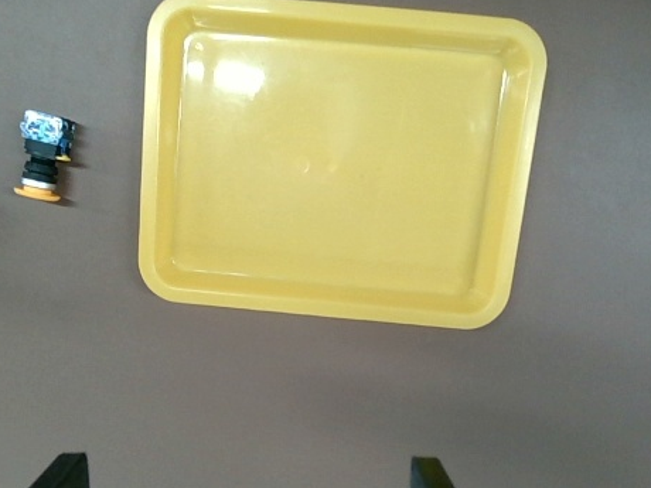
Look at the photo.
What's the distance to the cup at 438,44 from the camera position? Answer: not in the image
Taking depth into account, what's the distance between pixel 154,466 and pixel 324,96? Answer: 40.1 cm
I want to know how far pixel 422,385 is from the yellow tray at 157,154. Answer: 32.8 cm
